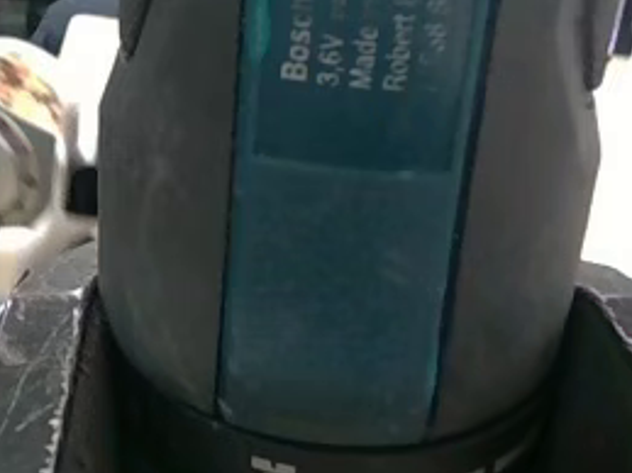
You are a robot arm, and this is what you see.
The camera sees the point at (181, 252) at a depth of 3 inches.
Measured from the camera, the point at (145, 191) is 3 inches away.
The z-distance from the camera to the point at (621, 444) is 3 inches.
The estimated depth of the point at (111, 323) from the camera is 3 inches.
